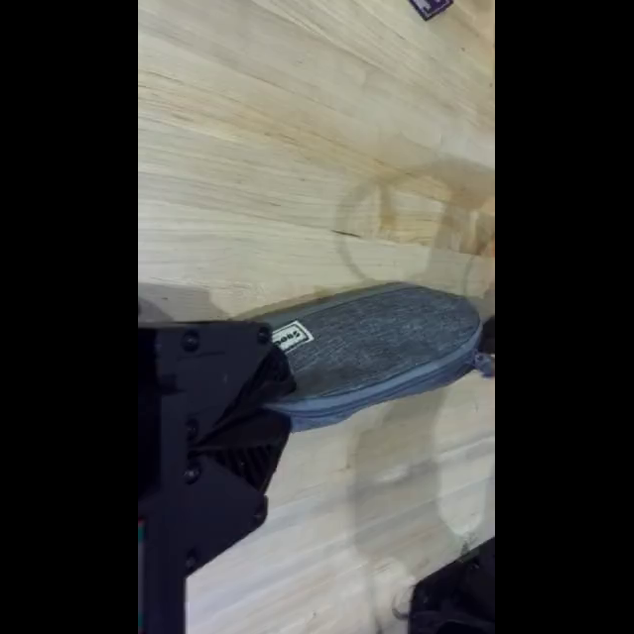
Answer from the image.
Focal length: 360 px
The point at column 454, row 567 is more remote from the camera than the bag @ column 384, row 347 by 21.5 centimetres.
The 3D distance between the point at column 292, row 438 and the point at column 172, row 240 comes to 17.8 centimetres.
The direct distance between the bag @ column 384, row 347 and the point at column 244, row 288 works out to 10.5 centimetres.
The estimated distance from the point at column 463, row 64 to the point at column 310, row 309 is 30.2 centimetres.
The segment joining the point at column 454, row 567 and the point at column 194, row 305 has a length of 46.1 centimetres.
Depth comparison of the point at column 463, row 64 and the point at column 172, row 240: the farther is the point at column 463, row 64.
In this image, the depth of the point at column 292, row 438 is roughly 29.5 centimetres.
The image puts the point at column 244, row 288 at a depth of 25.7 centimetres.
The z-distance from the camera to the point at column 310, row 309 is 25.4 centimetres.
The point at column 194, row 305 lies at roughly 23.9 centimetres from the camera.
